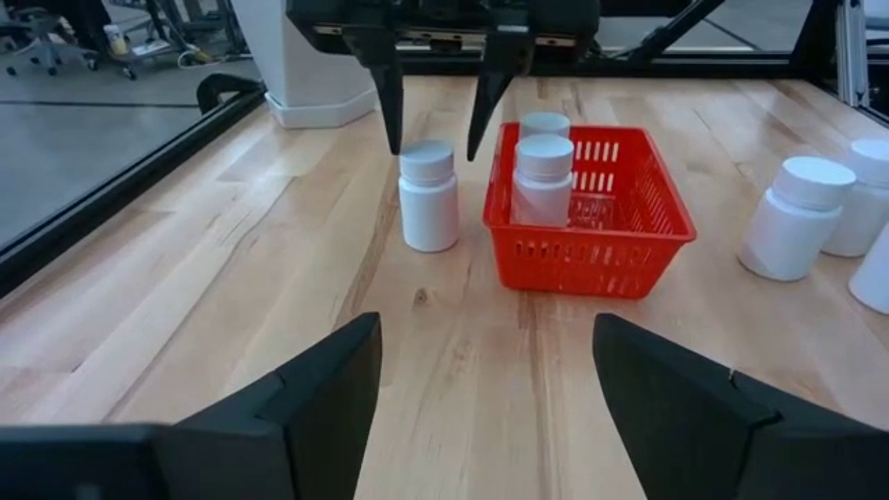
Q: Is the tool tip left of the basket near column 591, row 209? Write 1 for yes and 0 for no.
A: 1
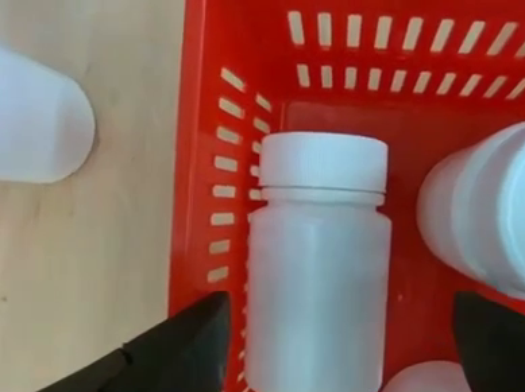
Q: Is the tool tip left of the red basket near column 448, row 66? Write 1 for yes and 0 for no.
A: 1
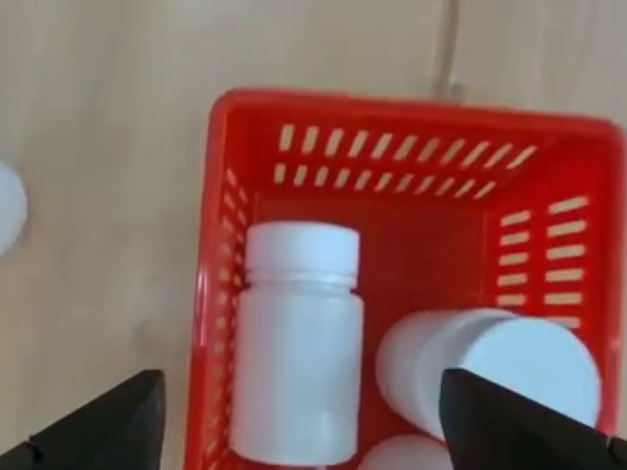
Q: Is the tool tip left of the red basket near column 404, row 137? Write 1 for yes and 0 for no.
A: 1
